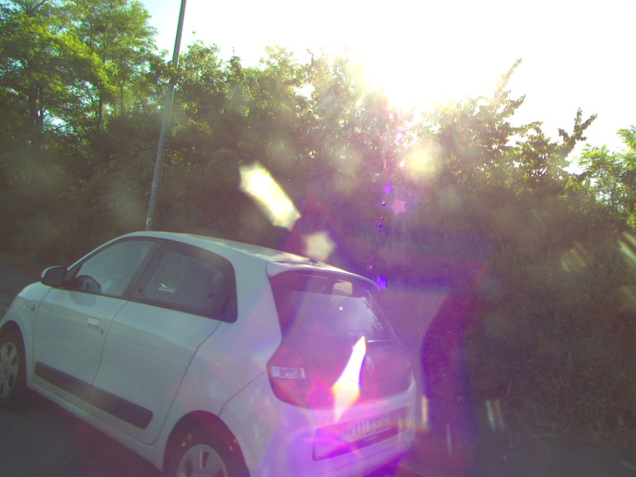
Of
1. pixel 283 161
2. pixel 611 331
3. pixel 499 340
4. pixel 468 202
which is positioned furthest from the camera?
pixel 283 161

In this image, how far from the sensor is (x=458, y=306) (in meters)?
5.66

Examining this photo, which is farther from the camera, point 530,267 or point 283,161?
point 283,161

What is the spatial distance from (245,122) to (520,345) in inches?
271

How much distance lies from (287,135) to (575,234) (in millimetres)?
7101

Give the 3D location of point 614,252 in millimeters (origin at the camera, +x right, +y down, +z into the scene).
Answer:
(3979, 184, 5817)

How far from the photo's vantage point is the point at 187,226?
9.33 metres

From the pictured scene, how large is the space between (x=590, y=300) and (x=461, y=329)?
1.50 metres

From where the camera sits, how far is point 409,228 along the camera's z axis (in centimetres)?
706

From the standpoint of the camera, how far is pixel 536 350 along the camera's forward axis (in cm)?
478

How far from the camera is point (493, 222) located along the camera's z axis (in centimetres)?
723

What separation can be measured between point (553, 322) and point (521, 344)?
430 millimetres

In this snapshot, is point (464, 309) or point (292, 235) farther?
point (292, 235)

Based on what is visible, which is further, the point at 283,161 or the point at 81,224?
the point at 81,224

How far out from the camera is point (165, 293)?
14.3 feet

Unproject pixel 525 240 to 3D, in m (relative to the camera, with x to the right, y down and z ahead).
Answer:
(3.09, 0.02, 6.61)

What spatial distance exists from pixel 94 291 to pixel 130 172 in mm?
9372

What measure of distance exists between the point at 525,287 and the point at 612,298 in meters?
0.89

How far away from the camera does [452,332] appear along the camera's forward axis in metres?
5.60

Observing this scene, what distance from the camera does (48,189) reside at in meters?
16.1

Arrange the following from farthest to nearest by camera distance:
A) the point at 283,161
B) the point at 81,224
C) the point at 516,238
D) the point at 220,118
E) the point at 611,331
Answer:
the point at 81,224, the point at 283,161, the point at 220,118, the point at 516,238, the point at 611,331

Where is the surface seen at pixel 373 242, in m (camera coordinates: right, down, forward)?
(0.91, 0.07, 7.54)

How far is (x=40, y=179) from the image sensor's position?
14.5 metres
